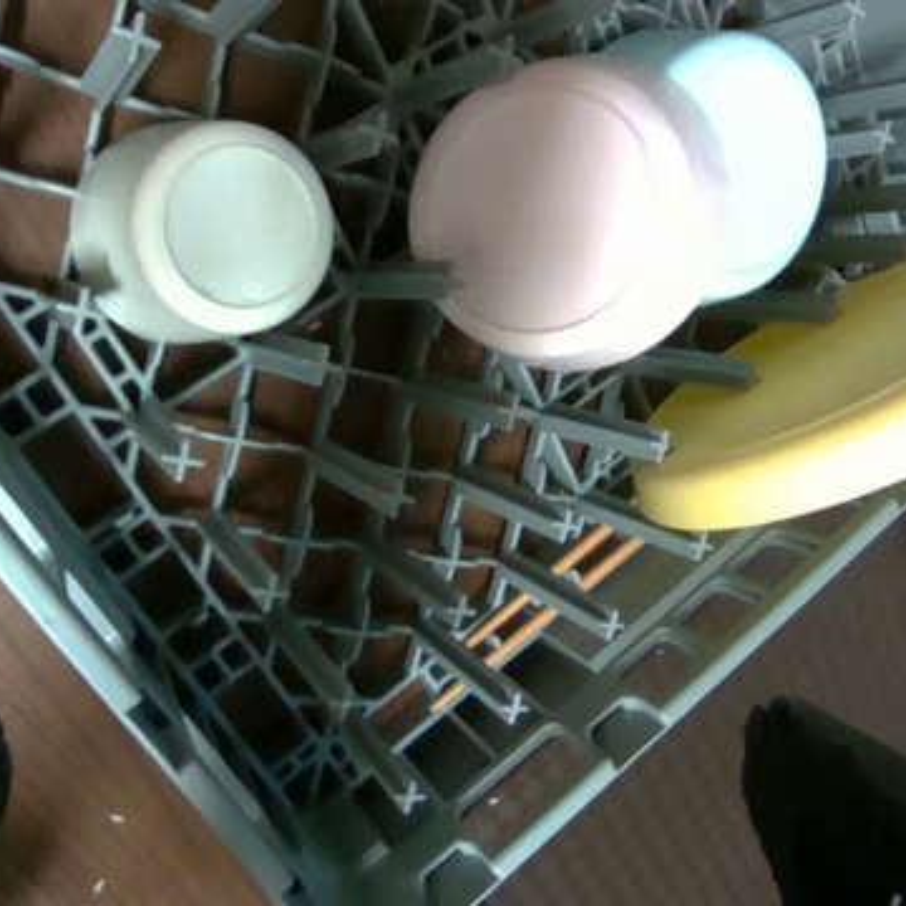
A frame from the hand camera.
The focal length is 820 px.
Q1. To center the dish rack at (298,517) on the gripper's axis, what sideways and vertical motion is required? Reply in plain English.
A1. Shift 30mm to the left and 111mm down.

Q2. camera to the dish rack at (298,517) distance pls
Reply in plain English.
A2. 361mm, roughly.

